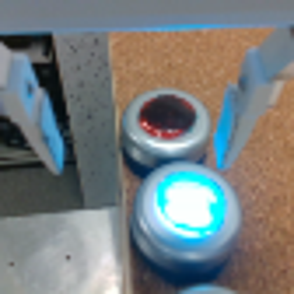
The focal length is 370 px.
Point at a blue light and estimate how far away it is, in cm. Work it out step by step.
Position in the image: (190, 204)
Edge pixels: (159, 204), (222, 204)
Apparent size = 222 - 159 = 63 px
Actual size: about 3.8 cm
Depth = focal length * actual size / apparent size = 370 * 3.8 / 63 = 22.3 cm
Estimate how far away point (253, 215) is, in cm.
26.5
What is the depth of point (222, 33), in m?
0.41
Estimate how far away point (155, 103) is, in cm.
27.5
